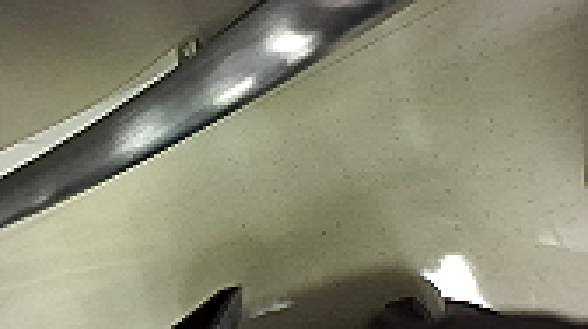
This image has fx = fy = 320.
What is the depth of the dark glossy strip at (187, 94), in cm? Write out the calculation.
Real size ≈ 5.7 cm
Opposite edges: (174, 74), (206, 124)
Size in pixels = √((206 − 174)² + (124 − 74)²) = 59 px
Depth = focal length × real size ÷ size in pixels = 320 × 5.7 ÷ 59 = 30.9 cm
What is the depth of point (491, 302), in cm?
58.5
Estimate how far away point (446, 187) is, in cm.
63.6
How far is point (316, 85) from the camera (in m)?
0.764
